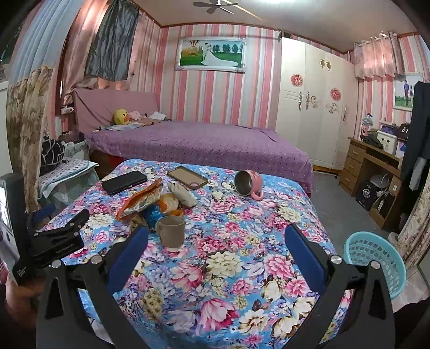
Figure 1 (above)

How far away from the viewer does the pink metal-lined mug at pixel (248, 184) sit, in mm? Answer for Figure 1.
The depth is 493 mm.
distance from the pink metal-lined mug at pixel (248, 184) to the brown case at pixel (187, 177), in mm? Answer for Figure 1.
My estimate is 213 mm.
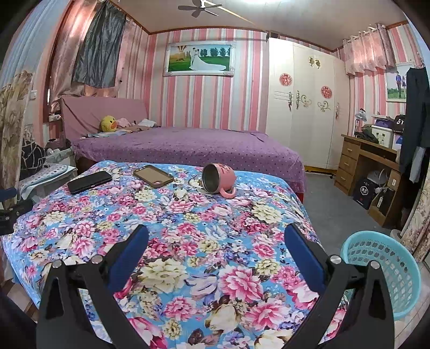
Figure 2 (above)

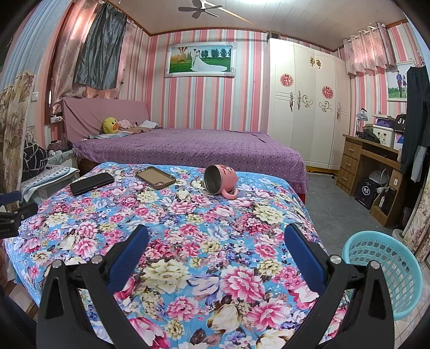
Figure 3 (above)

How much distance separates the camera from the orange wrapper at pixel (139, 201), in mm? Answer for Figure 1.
Maybe 323 mm.
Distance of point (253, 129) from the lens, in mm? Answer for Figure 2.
It's 2907 mm away.
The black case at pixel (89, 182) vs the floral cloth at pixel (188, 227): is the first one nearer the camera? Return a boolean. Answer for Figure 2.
false
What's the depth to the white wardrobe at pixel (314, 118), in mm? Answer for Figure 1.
I'd say 2169 mm.
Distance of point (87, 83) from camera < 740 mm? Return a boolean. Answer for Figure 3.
false
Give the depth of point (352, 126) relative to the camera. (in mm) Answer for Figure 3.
About 2038 mm.
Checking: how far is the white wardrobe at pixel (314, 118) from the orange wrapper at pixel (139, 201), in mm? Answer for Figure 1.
Close to 2711 mm.
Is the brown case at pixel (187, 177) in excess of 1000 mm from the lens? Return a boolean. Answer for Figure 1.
false
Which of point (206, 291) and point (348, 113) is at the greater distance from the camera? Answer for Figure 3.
That's point (348, 113).
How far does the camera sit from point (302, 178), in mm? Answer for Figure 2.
The depth is 1053 mm.
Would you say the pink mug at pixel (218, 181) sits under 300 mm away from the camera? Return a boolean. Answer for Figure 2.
false
